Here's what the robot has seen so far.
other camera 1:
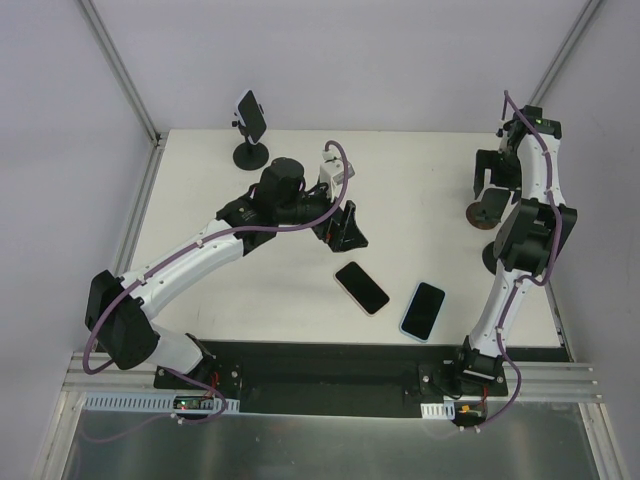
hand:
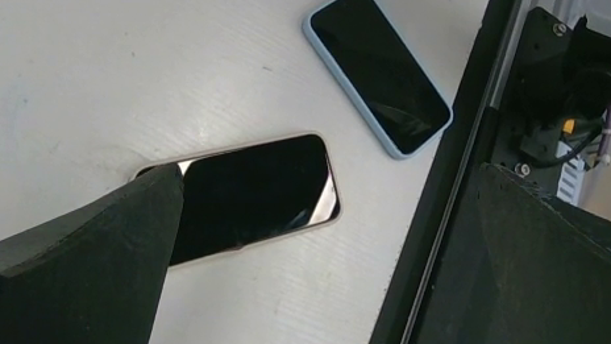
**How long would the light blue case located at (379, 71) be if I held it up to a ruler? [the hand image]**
approximately 14.7 cm

